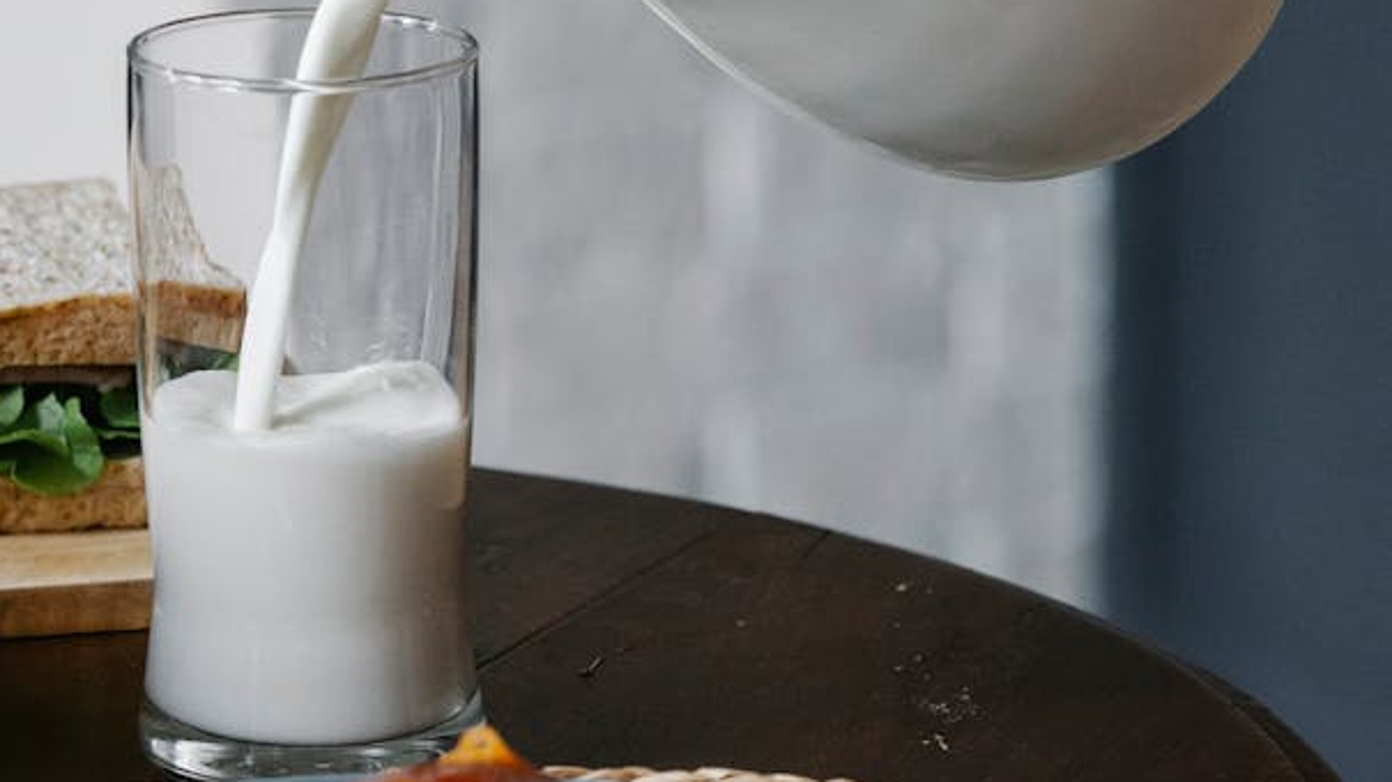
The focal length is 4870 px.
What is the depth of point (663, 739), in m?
1.086
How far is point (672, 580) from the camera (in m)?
1.235
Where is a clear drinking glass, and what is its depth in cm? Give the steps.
Pixel: (353, 401)
Edges: (295, 12), (309, 769)
Size in the image = sqrt((309 - 295)^2 + (769 - 12)^2) = 757 px
Actual size: about 16.5 cm
Distance from the camera = focal length * actual size / size in the image = 4870 * 16.5 / 757 = 106.1 cm
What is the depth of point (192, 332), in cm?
106.9
